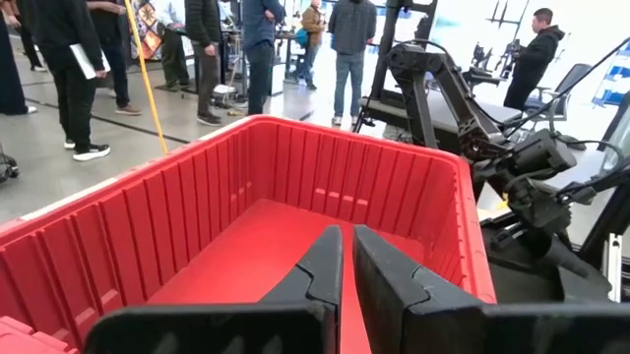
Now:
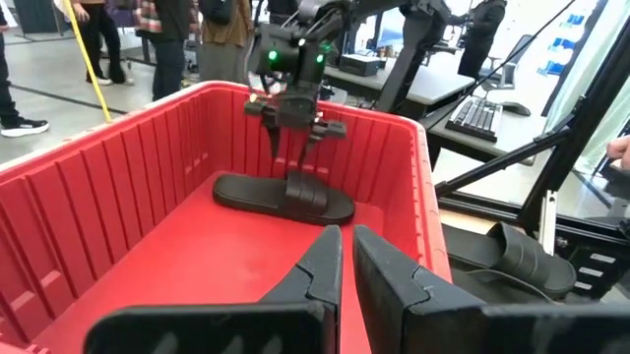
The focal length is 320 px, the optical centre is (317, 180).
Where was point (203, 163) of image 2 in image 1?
[247, 191]
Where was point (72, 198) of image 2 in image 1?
[133, 222]
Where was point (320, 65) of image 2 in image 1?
moved
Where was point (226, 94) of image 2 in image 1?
[272, 127]
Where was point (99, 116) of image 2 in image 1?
[155, 142]
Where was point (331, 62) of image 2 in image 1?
[373, 95]
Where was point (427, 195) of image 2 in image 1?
[473, 234]
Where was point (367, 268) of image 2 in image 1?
on the gripper
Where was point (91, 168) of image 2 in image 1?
[150, 195]
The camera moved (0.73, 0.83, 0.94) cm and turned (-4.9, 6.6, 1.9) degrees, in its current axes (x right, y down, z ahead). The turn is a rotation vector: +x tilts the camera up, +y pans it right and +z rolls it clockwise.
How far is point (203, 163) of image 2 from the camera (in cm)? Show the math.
In image 1: (247, 191)
Lens distortion: small
Without the rotation = (247, 191) rotated by (4.9, -6.6, -1.9) degrees = (207, 167)
Disparity in x = 207 − 203 = 4 px, too small to triangulate
Depth by eye ≈ 63.9 cm
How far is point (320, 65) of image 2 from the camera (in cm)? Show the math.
In image 1: it moved, so can't triangulate
Depth by eye ≈ 49.6 cm
